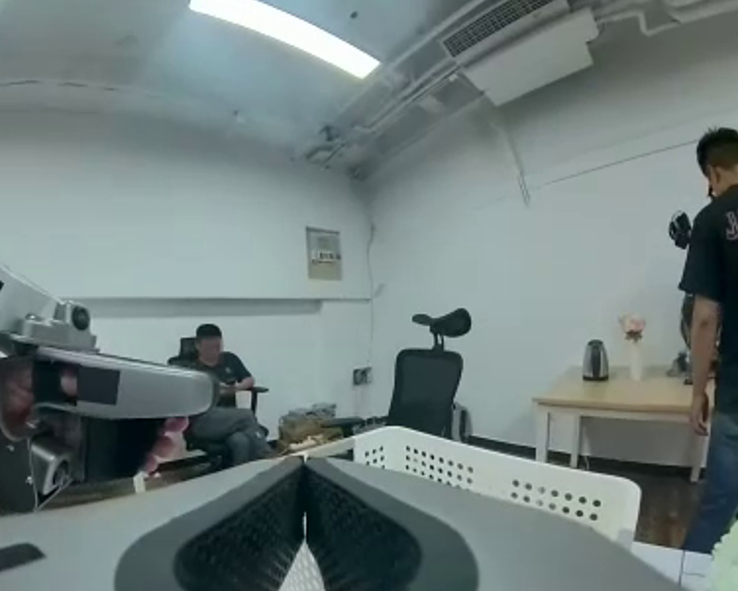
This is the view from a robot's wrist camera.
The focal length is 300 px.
Relative to the camera, the spot at (x=383, y=346) sits at a depth of 3.4 metres.
The depth of the spot at (x=407, y=368) is 1.6 metres.
From the lens, the spot at (x=364, y=201) is about 3.7 metres away.
The camera sees the spot at (x=354, y=305) at a depth of 3.4 metres.
The distance from the spot at (x=275, y=397) to the spot at (x=407, y=368) is 1.6 metres.
